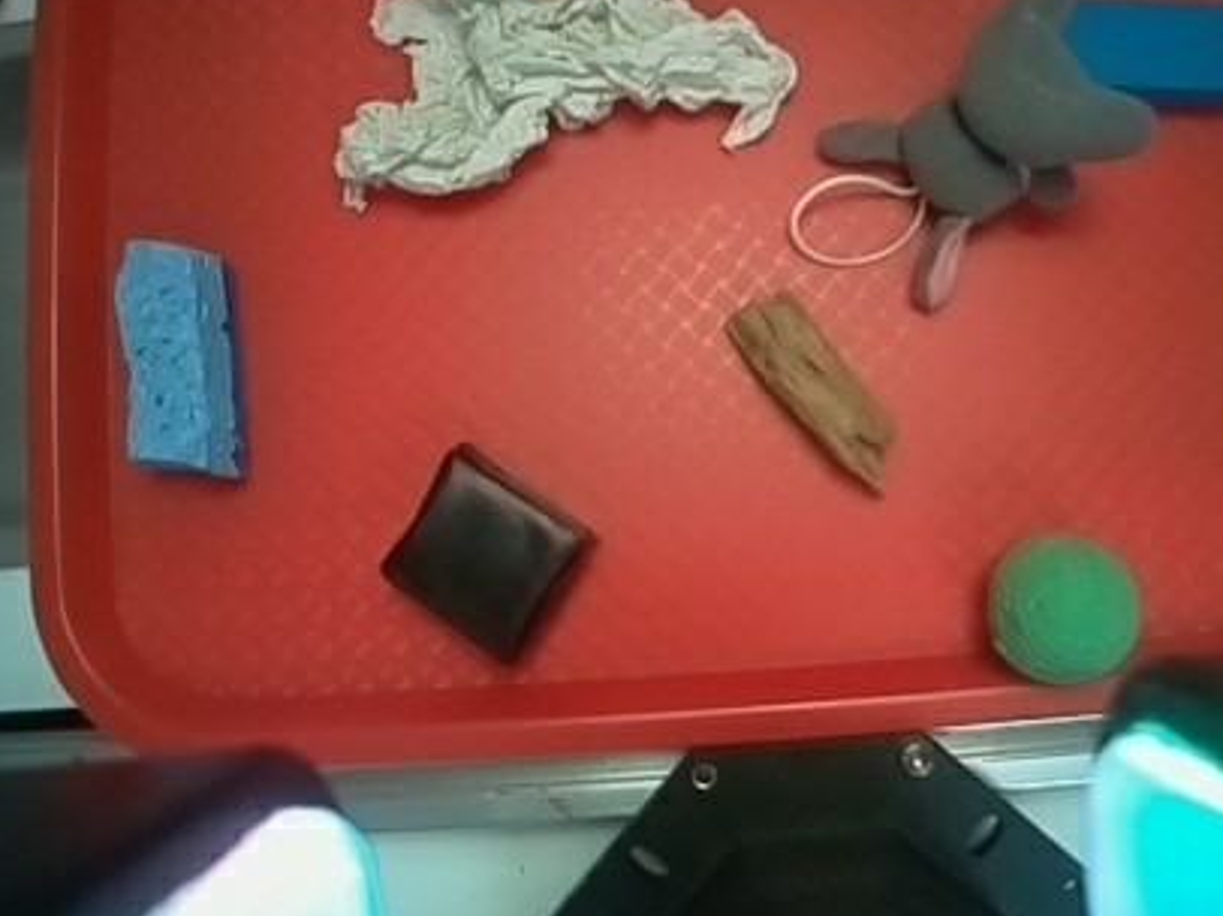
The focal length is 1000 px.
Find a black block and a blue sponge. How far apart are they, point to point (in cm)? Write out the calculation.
Black block: pixel (489, 552), depth ≈ 26.5 cm
Blue sponge: pixel (182, 357), depth ≈ 27.2 cm
Gap across the image ≈ 10.4 cm
Depth gap = 27.2 - 26.5 = 0.7 cm
Distance = √(gap across the image² + depth gap²) = √(10.4² + 0.7²) = 10.4 cm
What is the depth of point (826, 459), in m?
0.288
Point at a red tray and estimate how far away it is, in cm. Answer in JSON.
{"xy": [700, 682], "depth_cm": 27.9}
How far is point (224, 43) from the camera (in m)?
0.296
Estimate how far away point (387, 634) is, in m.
0.283
